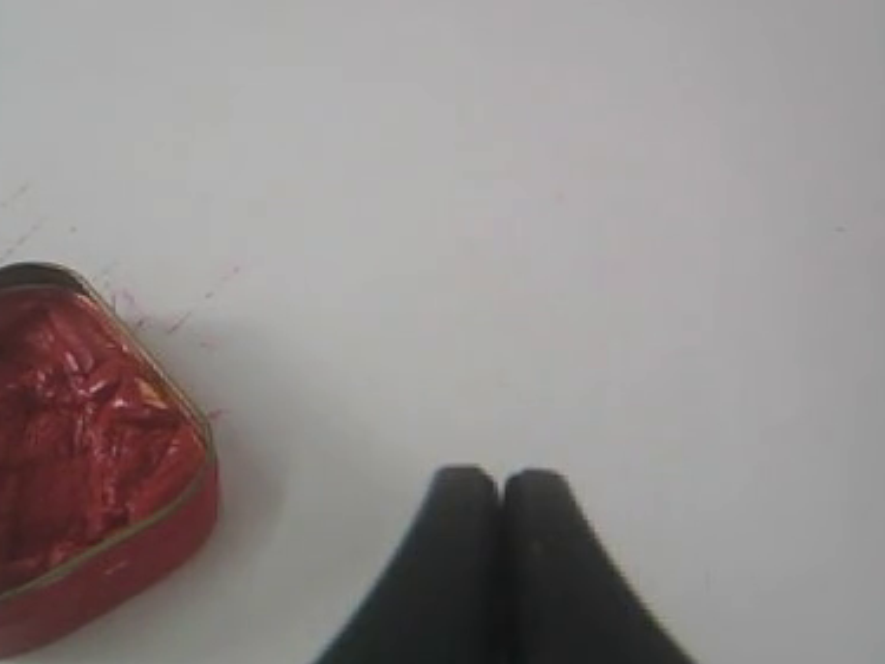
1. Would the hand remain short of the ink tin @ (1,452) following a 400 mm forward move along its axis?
nope
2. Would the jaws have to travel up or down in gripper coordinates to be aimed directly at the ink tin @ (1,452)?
down
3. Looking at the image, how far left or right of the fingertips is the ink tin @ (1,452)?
left: 12.9 cm
